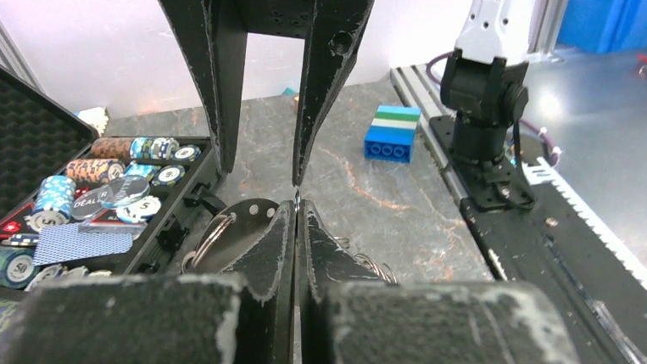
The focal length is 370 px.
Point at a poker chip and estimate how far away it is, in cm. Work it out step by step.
Pixel: (170, 175)
Opposite edges: (156, 175), (183, 175)
Apparent size = 183 - 156 = 27 px
Actual size ≈ 3.6 cm
Distance = focal length × actual size / apparent size = 370 × 3.6 / 27 = 49.3 cm
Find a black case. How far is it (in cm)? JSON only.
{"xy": [10, 137], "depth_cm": 50.9}
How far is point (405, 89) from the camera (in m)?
0.672
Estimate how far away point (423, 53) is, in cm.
73.2
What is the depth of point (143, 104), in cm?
77.1
